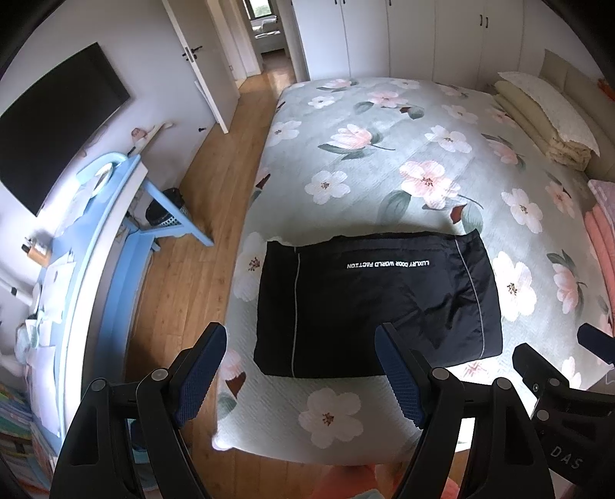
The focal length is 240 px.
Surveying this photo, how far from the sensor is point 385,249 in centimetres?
47.1

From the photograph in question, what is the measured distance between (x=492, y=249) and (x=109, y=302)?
1.732m

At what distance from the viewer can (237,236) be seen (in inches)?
53.55

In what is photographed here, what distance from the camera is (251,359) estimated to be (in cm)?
51.2

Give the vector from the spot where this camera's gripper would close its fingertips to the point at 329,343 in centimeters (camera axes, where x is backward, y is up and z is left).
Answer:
(-30.0, -11.9, -5.3)

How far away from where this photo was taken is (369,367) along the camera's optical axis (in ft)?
1.339

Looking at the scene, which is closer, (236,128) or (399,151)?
(399,151)

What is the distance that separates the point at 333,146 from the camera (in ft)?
2.567

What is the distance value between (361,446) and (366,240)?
17.85 inches

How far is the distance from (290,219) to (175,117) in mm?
1702

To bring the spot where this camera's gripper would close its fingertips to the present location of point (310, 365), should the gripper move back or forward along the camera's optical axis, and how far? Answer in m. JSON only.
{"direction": "forward", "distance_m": 0.292}

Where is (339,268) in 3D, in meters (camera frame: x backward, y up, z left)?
(-0.478, -0.012, -0.077)

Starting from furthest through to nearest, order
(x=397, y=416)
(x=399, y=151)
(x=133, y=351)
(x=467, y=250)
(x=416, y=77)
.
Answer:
(x=416, y=77) > (x=133, y=351) > (x=399, y=151) > (x=467, y=250) > (x=397, y=416)

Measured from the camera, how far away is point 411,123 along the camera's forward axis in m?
0.802

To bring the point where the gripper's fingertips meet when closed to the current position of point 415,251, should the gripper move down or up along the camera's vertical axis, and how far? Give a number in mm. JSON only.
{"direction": "up", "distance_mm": 57}

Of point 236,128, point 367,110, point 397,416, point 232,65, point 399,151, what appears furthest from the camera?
point 232,65

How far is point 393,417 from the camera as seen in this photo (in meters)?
0.396

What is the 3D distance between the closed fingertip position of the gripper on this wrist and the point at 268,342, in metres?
0.350

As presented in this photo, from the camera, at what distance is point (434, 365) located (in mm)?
379

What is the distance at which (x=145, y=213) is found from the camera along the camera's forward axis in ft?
4.230

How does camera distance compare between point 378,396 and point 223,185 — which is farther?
point 223,185

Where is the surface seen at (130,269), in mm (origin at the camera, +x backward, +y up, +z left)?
(-1161, -42, 1031)

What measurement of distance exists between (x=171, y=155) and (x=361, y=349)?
6.285 ft

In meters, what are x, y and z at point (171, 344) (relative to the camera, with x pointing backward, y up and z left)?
(-1.111, -0.452, 0.718)

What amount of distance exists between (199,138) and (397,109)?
181.1 centimetres

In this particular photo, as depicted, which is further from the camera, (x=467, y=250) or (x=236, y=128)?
(x=236, y=128)

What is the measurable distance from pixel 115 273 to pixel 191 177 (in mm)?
1022
